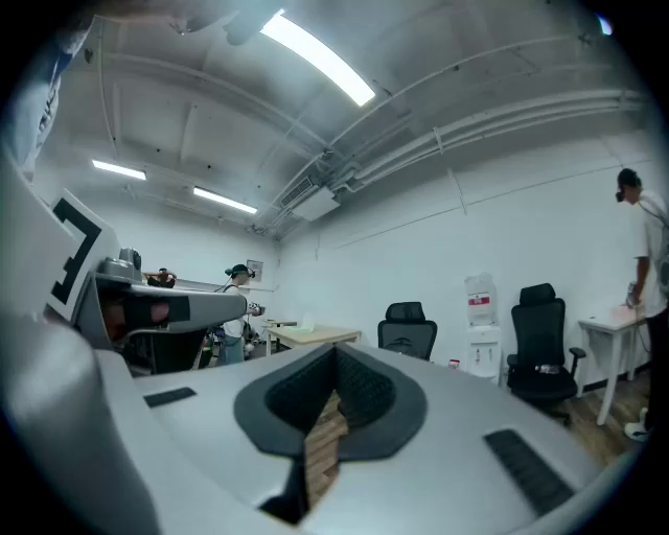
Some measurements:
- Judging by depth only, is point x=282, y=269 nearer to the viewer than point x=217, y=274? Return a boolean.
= False
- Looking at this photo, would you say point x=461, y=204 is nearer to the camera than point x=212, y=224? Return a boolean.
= True
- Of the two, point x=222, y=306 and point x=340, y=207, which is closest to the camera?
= point x=222, y=306
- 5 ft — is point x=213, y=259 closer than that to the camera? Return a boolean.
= False
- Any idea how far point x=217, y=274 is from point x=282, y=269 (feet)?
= 5.1
